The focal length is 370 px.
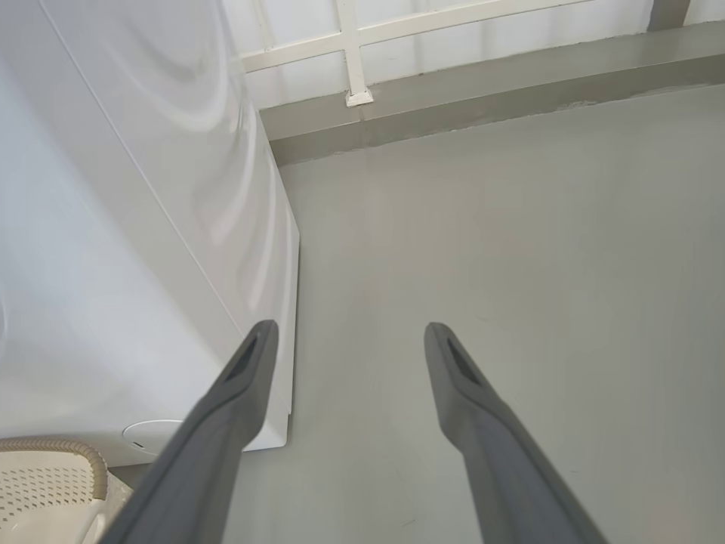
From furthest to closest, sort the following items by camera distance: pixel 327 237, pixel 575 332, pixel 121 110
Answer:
pixel 327 237, pixel 575 332, pixel 121 110

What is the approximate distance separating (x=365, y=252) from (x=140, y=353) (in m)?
0.438

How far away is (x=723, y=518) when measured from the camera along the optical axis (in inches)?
12.50

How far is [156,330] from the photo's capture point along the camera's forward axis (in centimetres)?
24.9

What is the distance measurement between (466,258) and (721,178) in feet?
1.516

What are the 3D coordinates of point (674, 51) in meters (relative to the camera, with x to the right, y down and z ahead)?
(0.756, -0.535, 0.897)

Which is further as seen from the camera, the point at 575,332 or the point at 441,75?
the point at 441,75

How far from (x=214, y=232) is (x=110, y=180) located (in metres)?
0.125

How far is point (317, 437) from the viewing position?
43.2 cm

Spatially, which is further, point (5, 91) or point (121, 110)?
point (121, 110)

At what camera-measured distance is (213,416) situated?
0.067 metres

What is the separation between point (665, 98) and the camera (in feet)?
2.857

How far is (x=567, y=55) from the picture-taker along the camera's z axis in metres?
0.965

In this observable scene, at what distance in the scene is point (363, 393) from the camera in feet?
1.519

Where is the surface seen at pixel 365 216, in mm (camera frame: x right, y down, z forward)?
(7, -110, 732)

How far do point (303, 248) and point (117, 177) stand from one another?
492mm

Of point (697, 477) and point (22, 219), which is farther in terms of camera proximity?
point (697, 477)

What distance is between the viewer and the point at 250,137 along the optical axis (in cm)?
48.0

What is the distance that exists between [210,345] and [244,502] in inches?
8.88

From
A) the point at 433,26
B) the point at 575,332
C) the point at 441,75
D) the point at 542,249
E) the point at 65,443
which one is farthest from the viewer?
the point at 441,75

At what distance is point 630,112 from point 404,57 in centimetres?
54.6

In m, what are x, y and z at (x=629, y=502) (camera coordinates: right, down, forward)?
(0.242, 0.209, 0.339)

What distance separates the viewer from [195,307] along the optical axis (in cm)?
26.6
